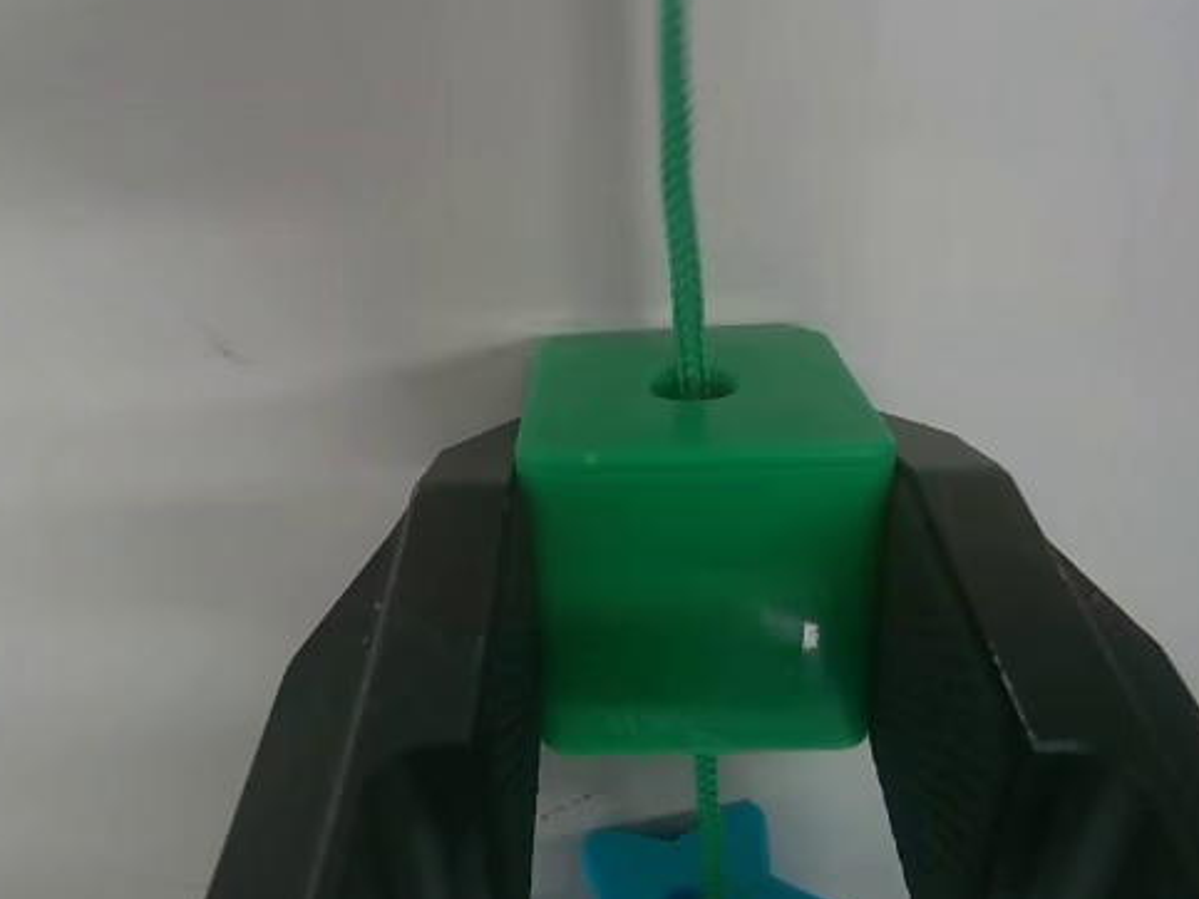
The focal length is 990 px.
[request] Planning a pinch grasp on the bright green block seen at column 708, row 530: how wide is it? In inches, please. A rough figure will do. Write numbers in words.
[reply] One inch.
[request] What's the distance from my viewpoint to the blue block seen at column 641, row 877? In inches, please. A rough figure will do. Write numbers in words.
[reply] Four inches.
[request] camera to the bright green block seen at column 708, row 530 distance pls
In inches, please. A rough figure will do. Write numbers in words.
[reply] Three inches.
